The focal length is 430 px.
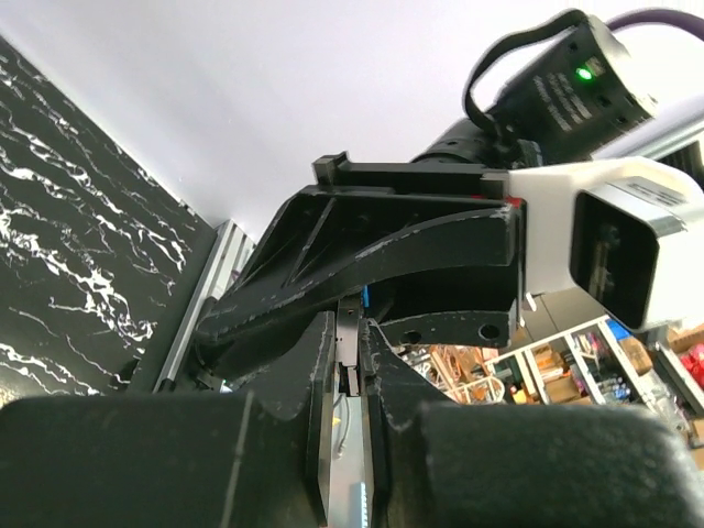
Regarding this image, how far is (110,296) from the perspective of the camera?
1.775 ft

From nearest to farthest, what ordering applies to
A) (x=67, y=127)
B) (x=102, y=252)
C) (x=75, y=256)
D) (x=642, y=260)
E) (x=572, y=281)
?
(x=642, y=260) → (x=572, y=281) → (x=75, y=256) → (x=102, y=252) → (x=67, y=127)

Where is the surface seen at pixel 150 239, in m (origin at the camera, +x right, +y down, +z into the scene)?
(-0.307, -0.043, 0.644)

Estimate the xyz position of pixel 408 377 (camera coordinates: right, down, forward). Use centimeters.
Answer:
(1.1, 2.3, 8.9)

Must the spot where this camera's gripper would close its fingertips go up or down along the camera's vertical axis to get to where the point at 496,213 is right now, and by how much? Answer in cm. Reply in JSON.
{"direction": "up", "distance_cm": 3.9}

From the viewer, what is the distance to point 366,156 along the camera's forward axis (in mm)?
773

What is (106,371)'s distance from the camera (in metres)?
0.491

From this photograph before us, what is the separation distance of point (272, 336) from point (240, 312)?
0.019 metres

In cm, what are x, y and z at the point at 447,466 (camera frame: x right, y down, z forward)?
(0.8, 1.7, 3.7)

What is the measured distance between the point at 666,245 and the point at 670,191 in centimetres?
2.7

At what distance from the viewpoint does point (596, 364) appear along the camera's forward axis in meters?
3.316

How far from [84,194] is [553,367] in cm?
360.2

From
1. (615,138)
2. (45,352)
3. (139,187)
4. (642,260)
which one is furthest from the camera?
(139,187)

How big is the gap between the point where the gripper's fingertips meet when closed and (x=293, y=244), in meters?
0.060

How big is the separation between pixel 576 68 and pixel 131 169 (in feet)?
2.191

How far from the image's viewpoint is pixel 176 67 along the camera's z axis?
669 millimetres

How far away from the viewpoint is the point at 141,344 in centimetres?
54.8

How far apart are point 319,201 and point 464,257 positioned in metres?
0.072

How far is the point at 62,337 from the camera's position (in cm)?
46.5

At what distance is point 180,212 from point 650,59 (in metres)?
0.783

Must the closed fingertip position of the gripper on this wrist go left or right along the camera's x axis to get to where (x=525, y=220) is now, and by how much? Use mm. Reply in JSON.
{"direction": "right", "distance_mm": 70}

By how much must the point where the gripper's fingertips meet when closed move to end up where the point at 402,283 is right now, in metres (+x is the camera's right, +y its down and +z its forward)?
(0.024, -0.012, 0.044)

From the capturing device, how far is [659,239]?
128mm

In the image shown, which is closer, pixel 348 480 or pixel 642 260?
pixel 642 260

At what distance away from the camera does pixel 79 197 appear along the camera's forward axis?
1.860ft

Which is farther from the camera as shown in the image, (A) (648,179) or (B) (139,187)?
(B) (139,187)

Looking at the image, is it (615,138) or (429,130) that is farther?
(429,130)
